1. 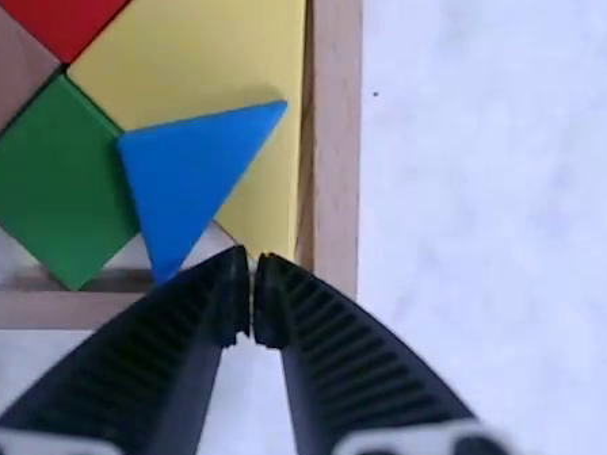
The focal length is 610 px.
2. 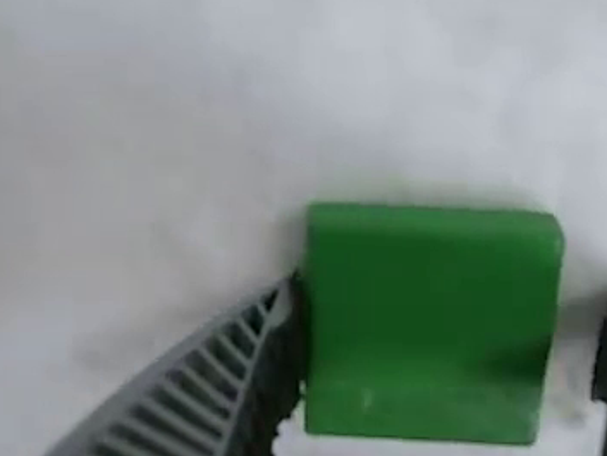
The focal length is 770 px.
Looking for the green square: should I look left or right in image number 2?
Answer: Right
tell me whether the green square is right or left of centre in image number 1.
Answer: Left
